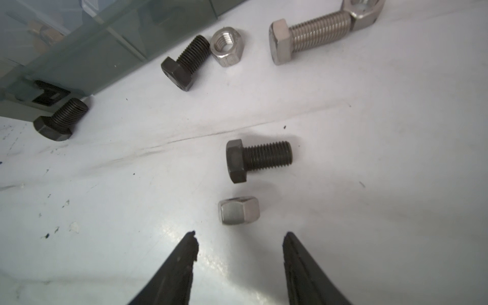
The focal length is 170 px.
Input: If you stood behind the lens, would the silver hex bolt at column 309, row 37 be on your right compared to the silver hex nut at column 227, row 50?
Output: Yes.
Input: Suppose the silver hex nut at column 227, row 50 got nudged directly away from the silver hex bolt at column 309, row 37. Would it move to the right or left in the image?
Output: Left.
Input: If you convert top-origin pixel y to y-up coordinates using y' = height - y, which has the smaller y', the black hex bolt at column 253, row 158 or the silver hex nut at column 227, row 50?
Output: The black hex bolt.
